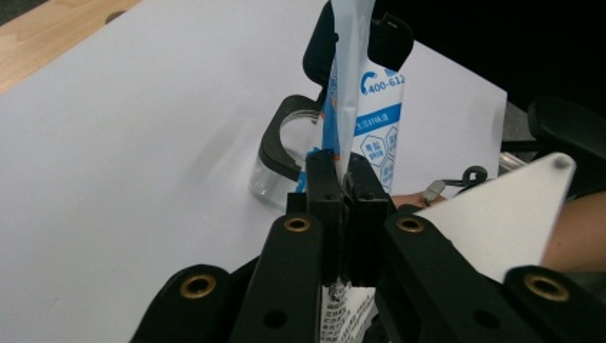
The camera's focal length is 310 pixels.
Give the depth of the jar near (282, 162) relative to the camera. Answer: 9.2 inches.
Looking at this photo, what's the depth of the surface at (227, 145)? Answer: 12.6 inches.
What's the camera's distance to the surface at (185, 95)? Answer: 13.2 inches.
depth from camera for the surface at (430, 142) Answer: 15.9 inches.
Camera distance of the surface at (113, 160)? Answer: 11.1 inches.
